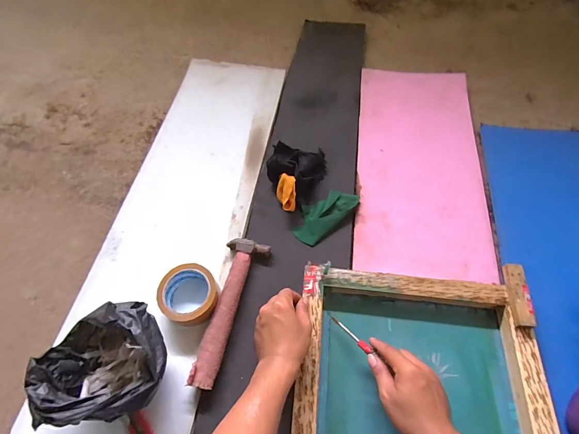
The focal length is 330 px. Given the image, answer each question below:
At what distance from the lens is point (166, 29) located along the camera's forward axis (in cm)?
100.0

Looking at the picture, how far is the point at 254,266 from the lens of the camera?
2.078 ft

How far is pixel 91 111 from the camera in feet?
2.76

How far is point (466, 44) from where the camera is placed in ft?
3.19

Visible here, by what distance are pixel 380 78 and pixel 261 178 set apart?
0.43m

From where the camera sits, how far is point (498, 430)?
0.49 m

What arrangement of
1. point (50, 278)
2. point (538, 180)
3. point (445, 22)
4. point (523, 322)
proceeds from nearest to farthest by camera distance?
point (523, 322) < point (50, 278) < point (538, 180) < point (445, 22)

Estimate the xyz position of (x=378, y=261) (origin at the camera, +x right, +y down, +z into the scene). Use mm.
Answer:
(171, 85, 632)

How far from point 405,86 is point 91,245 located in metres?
0.82

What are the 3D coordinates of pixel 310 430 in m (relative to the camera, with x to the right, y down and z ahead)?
(0.031, 0.308, 0.471)

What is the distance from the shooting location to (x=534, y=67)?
909mm

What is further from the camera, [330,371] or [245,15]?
[245,15]

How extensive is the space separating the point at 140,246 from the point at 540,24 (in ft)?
4.26

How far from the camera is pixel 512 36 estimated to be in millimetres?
983

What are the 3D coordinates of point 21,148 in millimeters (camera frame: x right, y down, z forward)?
(-637, -163, 780)

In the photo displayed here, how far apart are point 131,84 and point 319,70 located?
51.1cm

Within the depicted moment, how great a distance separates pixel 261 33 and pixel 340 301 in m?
0.87

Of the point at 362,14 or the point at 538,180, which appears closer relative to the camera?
the point at 538,180

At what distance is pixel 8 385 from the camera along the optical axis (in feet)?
1.76

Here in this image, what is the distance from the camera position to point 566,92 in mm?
847

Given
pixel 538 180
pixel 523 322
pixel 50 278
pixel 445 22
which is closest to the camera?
pixel 523 322

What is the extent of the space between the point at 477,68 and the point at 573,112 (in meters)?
0.26

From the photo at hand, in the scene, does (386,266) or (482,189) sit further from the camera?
(482,189)
